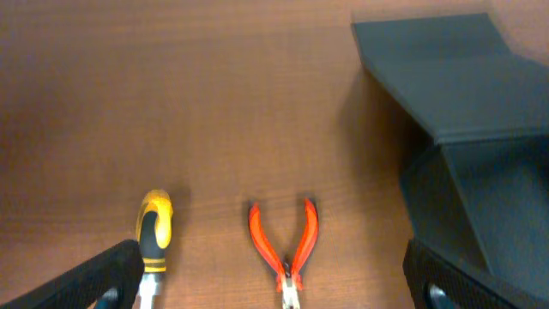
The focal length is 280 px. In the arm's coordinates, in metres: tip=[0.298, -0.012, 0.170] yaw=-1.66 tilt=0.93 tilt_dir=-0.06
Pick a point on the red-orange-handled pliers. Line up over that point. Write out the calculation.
Red-orange-handled pliers: at (304, 243)
Going straight down, the gripper lands at: (280, 279)
Error right in the image: about 0.022 m
Error up in the image: about 0.031 m
Image right, in the arm's axes = (cos(yaw), sin(yaw)) = (cos(-1.66), sin(-1.66)) = (-0.089, -0.996)
Image up, in the arm's axes = (-sin(yaw), cos(yaw)) = (0.996, -0.089)
Move = error right * image right + error up * image up = 0.022 * (-0.089, -0.996) + 0.031 * (0.996, -0.089) = (0.029, -0.025) m
Target = tip + move = (0.298, -0.012) + (0.029, -0.025) = (0.327, -0.037) m
Distance to move = sqrt(0.029^2 + (-0.025)^2) = 0.038 m
Lined up to begin with (within 0.02 m)? 0.038 >= 0.02, so no
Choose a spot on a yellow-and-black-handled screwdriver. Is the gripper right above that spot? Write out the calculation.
Yellow-and-black-handled screwdriver: at (154, 227)
Going straight down, the gripper lands at: (280, 279)
Error right in the image: about -0.113 m
Error up in the image: about 0.040 m
Image right, in the arm's axes = (cos(yaw), sin(yaw)) = (cos(-1.66), sin(-1.66)) = (-0.089, -0.996)
Image up, in the arm's axes = (-sin(yaw), cos(yaw)) = (0.996, -0.089)
Move = error right * image right + error up * image up = -0.113 * (-0.089, -0.996) + 0.040 * (0.996, -0.089) = (0.050, 0.109) m
Target = tip + move = (0.298, -0.012) + (0.050, 0.109) = (0.348, 0.097) m
Distance to move = sqrt(0.050^2 + 0.109^2) = 0.120 m
Lined up (within 0.02 m)? 0.120 >= 0.02, so no
